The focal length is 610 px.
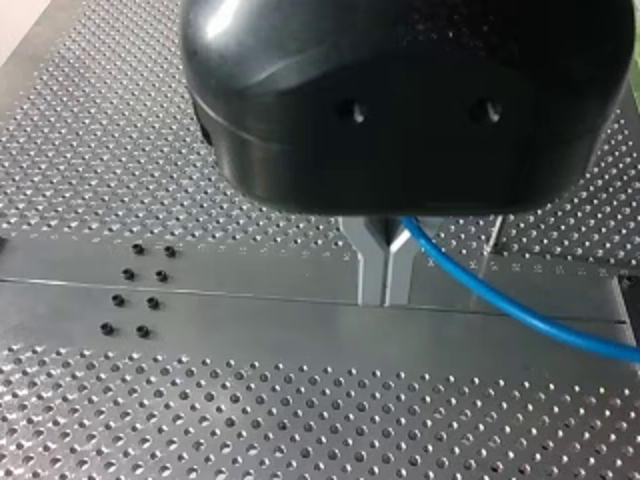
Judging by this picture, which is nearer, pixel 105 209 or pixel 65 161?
pixel 105 209

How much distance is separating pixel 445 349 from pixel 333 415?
0.367 ft

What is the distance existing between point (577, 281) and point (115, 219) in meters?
0.446

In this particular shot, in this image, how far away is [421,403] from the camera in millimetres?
473

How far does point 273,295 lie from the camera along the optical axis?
1.788ft

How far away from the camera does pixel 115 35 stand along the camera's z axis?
84.0cm

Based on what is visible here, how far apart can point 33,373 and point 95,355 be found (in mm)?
48

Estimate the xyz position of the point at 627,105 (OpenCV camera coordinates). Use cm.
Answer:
(37.4, -16.4, 73.6)

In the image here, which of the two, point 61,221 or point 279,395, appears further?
point 61,221

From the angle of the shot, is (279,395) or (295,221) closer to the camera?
(279,395)

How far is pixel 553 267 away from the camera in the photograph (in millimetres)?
566

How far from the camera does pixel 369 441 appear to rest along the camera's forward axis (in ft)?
1.482

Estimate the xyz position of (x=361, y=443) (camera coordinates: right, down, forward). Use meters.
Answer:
(0.031, 0.152, 0.451)

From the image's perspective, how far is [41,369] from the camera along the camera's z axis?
1.626ft

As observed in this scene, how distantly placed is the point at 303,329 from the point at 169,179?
239mm

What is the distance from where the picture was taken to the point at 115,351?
50.7 centimetres

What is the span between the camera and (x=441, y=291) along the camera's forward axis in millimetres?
547
